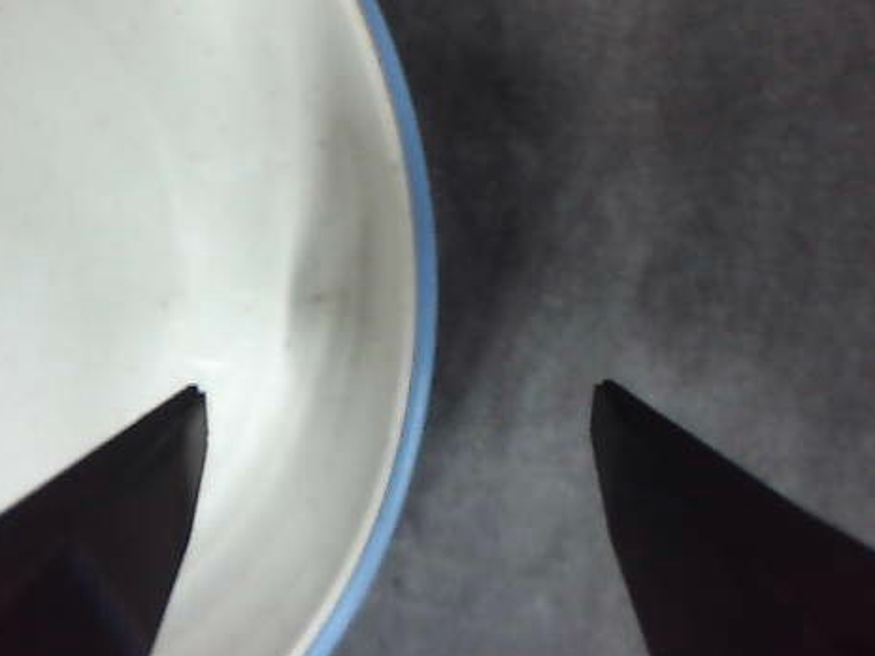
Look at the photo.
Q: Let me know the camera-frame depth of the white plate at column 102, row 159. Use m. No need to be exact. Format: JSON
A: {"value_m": 0.15}
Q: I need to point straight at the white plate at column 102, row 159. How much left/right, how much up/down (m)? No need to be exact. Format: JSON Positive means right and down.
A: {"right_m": -0.05, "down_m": -0.02}
